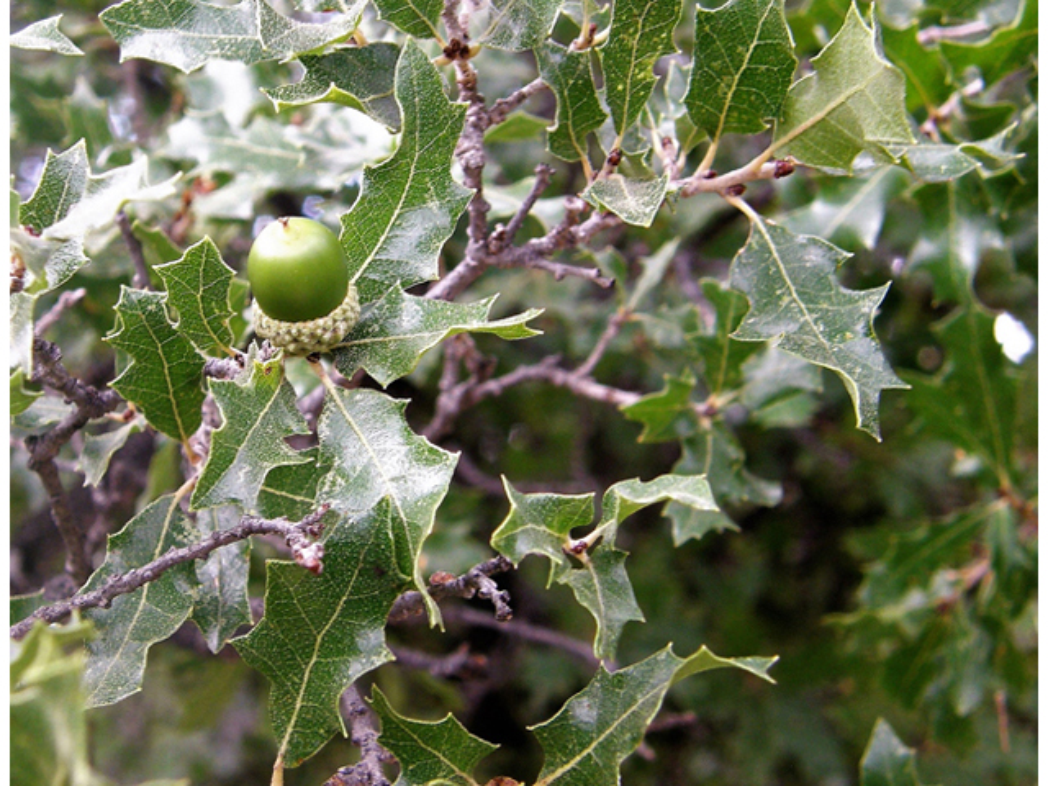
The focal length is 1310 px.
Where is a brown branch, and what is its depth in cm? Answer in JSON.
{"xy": [182, 555], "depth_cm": 18.3}
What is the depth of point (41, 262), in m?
0.18
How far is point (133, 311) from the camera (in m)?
0.19
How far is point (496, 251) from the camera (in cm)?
21.0
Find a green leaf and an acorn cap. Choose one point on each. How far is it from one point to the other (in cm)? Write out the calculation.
Green leaf: at (406, 189), depth: about 18.6 cm
Acorn cap: at (310, 328), depth: about 18.0 cm
Offset across the image: about 2.4 cm
Depth offset = 18.6 - 18.0 = 0.6 cm
Distance = sqrt(offset across the image^2 + depth offset^2) = sqrt(2.4^2 + 0.6^2) = 2.5 cm
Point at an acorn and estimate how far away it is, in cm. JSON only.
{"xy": [302, 287], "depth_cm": 17.4}
